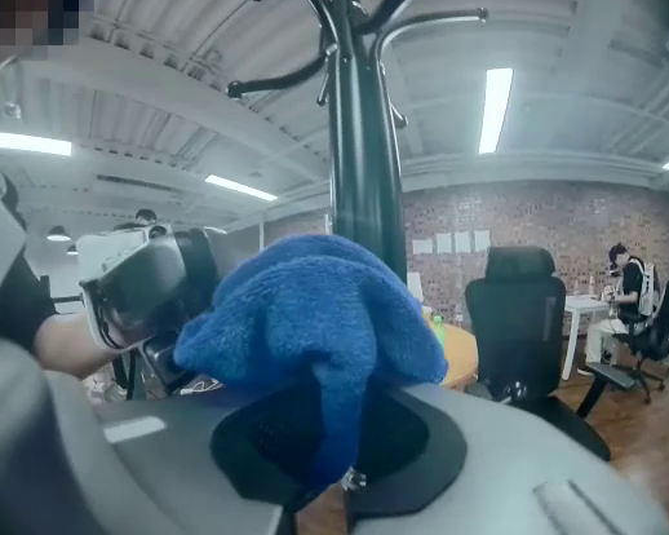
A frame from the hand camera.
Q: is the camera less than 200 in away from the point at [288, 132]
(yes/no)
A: yes
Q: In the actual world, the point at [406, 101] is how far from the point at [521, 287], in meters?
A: 1.879 m
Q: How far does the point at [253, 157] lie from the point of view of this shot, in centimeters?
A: 278.3 cm
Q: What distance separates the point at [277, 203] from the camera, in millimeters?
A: 4186 mm
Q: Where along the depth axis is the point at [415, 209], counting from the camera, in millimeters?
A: 2900 mm
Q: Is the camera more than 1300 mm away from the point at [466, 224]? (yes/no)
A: yes
